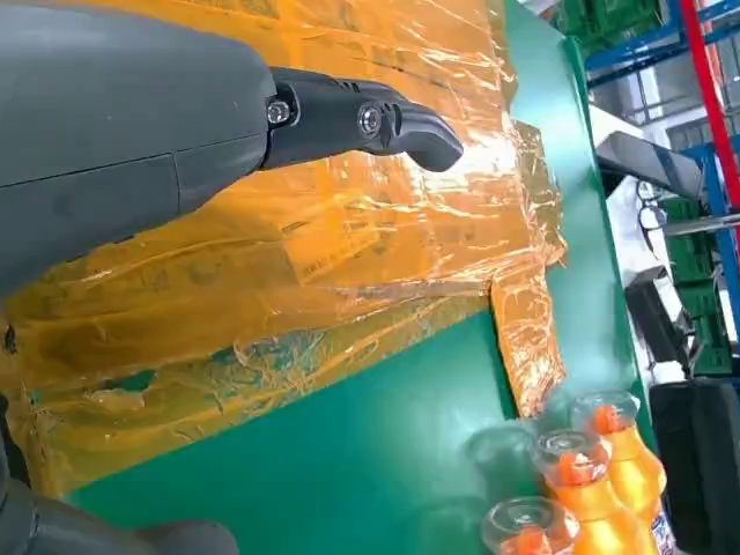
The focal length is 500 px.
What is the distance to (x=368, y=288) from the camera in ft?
0.918

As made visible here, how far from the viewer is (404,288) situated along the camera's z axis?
30.7 centimetres

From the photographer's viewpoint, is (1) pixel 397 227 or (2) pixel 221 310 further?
(1) pixel 397 227

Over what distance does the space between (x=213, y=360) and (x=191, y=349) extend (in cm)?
1.2

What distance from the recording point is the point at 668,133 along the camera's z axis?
256.5cm

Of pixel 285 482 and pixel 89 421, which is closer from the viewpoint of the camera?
pixel 89 421

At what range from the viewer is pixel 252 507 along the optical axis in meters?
0.206

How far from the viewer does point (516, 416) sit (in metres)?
0.403

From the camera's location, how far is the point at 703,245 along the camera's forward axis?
1.648 m

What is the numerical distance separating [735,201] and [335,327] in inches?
64.28

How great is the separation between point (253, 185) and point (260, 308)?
0.057m

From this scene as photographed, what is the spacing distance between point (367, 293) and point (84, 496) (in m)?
0.167

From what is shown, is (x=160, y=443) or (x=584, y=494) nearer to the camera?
(x=160, y=443)

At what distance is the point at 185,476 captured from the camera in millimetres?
186

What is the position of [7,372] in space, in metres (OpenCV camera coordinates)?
(-0.113, 0.030, 0.145)

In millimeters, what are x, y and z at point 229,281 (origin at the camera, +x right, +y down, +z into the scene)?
(-61, 2, 209)

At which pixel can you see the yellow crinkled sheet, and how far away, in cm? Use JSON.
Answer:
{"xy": [297, 231], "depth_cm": 24.4}

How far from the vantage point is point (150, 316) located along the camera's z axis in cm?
18.0
